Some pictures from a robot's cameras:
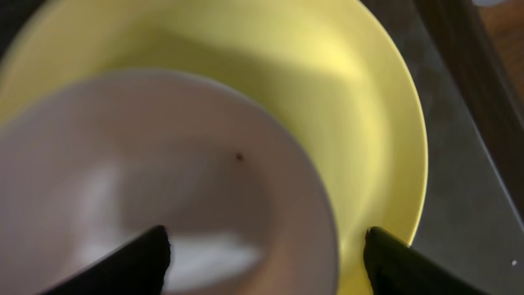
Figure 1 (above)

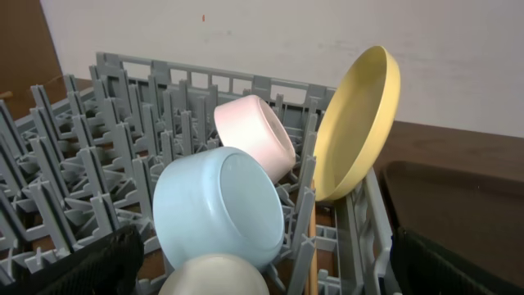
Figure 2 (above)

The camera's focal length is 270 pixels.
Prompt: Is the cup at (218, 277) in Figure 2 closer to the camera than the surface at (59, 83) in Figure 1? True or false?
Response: False.

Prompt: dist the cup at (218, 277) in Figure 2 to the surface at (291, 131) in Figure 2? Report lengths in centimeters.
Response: 37.0cm.

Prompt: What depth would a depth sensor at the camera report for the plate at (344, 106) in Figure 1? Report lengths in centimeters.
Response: 13.1cm.

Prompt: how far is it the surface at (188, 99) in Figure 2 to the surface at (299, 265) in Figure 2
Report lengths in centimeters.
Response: 38.0cm.

